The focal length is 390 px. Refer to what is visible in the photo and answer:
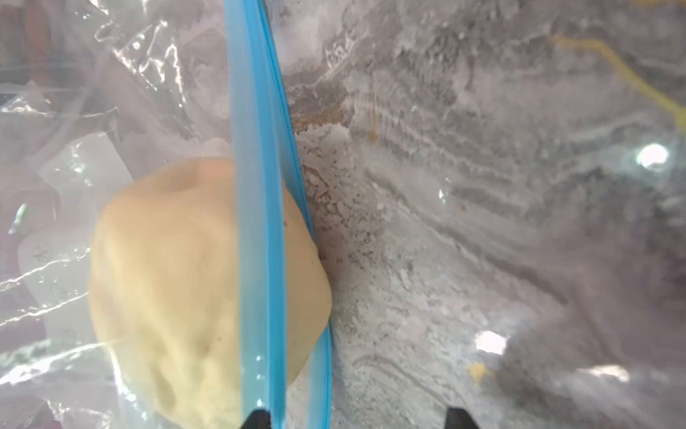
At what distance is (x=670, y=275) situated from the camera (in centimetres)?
6.7

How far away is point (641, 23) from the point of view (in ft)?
0.201

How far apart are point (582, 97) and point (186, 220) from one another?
0.108m

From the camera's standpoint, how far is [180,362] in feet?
0.387

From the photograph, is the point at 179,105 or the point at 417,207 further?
the point at 179,105

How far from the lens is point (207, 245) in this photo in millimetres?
119

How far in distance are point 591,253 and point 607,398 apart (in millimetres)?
30

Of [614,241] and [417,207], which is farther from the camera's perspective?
[417,207]

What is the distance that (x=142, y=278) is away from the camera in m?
0.121

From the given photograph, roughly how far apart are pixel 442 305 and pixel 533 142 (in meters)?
0.048

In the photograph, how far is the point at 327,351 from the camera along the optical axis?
0.498 feet

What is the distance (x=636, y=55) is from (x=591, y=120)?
0.012 metres

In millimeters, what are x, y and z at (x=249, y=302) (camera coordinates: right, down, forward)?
(-27, 24, 114)

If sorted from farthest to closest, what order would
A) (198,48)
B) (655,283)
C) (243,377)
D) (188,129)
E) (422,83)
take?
1. (188,129)
2. (198,48)
3. (243,377)
4. (422,83)
5. (655,283)

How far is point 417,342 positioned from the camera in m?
0.118

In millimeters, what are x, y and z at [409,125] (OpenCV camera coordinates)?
(17, -21, 99)

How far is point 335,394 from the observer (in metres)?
0.161

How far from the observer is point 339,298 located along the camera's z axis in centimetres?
14.1

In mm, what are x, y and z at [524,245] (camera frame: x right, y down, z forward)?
(40, 6, 85)

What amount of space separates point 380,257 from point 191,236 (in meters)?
0.058

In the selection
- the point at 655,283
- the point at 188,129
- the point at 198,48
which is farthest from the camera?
the point at 188,129

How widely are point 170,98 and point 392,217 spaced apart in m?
0.139

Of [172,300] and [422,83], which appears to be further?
[172,300]
